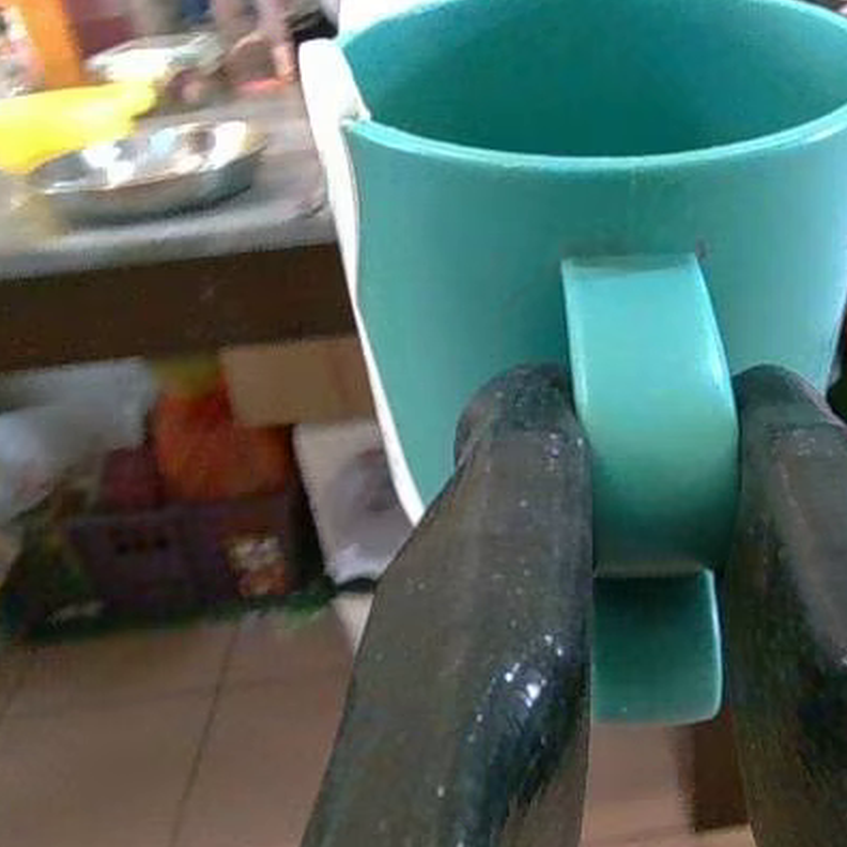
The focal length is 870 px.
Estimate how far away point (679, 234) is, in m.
0.091
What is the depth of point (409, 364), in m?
0.119
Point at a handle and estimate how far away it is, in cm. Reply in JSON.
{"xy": [651, 371], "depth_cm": 8.0}
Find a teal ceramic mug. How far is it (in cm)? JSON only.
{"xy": [597, 178], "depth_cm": 8.6}
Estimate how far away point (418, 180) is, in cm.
9.4
